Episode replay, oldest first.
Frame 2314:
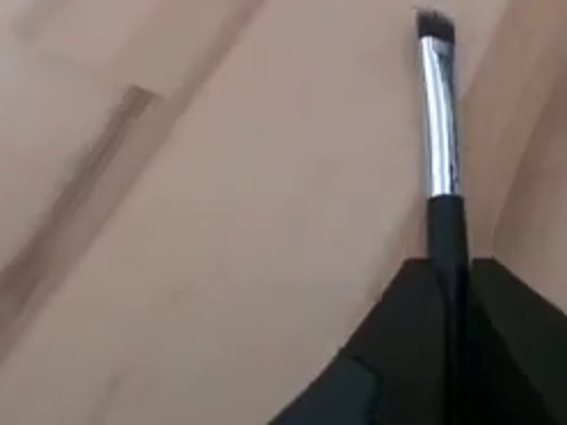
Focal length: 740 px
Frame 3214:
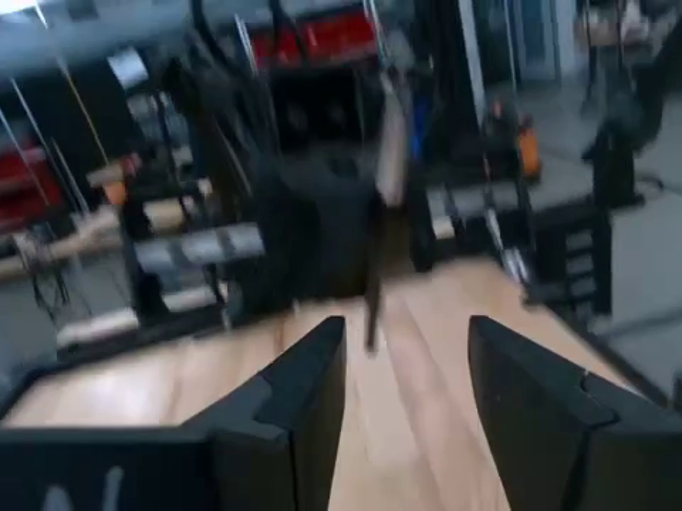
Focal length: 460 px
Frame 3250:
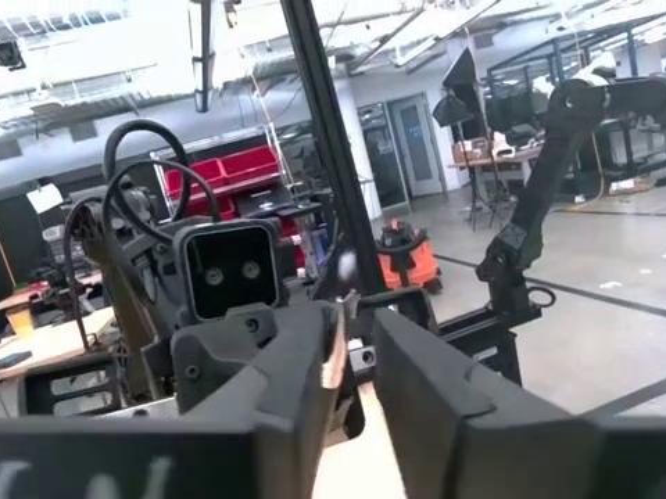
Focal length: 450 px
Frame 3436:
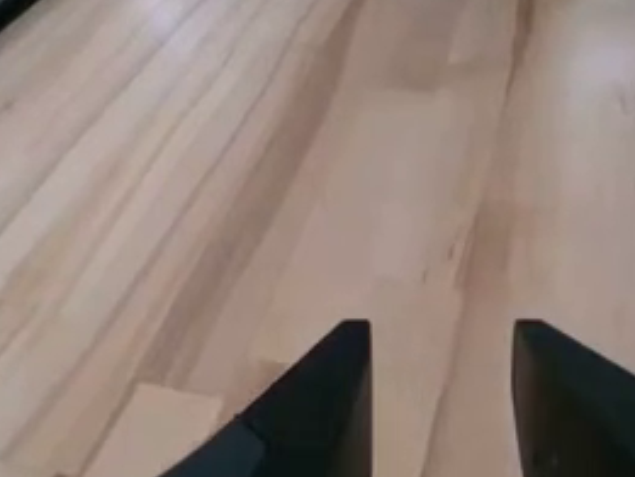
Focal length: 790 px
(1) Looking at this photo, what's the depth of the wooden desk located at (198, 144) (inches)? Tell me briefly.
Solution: Estimated at 19.7 inches.
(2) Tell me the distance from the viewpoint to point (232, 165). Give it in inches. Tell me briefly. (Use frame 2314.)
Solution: Around 4.4 inches.
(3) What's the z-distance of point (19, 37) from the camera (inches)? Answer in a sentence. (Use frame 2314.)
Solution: It's 4.9 inches away.
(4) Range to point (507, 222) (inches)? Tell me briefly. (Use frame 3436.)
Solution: Roughly 17.2 inches.
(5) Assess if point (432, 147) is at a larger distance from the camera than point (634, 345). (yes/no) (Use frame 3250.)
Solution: Yes
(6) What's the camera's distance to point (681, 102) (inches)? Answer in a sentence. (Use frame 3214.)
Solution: The depth is 188.0 inches.
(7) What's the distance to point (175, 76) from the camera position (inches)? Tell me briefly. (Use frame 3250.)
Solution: Maybe 180.2 inches.
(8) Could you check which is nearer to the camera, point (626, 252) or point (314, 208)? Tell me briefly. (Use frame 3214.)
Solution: Closer: point (314, 208)
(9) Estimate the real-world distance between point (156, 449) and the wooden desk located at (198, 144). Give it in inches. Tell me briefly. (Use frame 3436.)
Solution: Somewhere around 8.5 inches.
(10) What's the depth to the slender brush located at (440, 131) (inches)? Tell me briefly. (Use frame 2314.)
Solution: Estimated at 4.2 inches.
